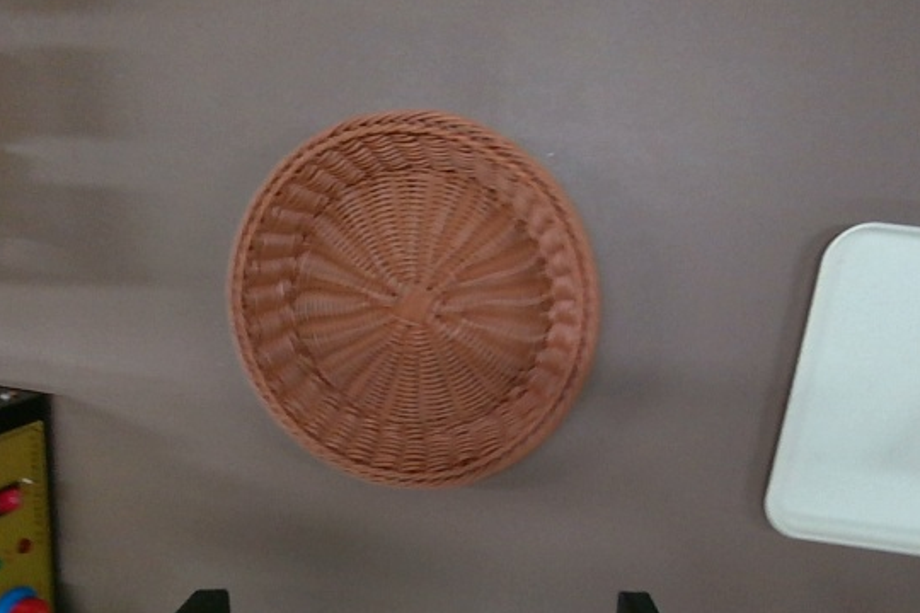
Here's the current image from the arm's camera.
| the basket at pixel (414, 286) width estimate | 29.1 centimetres |
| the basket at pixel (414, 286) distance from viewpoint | 55.2 centimetres |
